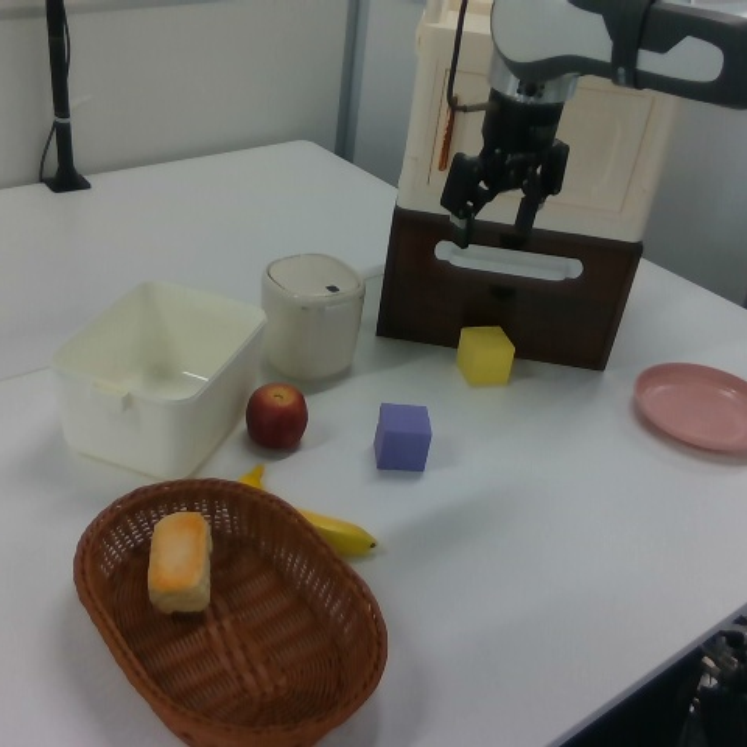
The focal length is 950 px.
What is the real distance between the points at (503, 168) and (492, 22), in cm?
20.8
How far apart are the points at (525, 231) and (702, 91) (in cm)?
39.2
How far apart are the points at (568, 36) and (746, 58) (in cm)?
14.2
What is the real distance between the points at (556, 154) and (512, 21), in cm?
27.1
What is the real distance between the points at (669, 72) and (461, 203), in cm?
30.8
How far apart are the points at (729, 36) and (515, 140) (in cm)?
30.5
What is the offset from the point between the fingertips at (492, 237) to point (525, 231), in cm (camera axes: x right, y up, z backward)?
3.9, 0.9, -1.6
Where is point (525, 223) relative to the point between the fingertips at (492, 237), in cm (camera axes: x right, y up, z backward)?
3.9, 1.7, -1.3
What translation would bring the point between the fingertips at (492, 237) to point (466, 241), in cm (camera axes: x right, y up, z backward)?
-3.4, -1.0, 3.5
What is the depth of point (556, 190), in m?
1.038
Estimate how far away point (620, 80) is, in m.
0.718
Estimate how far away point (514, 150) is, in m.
0.944
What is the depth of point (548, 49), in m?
0.751
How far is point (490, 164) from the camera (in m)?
0.962
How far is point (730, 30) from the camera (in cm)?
64.5
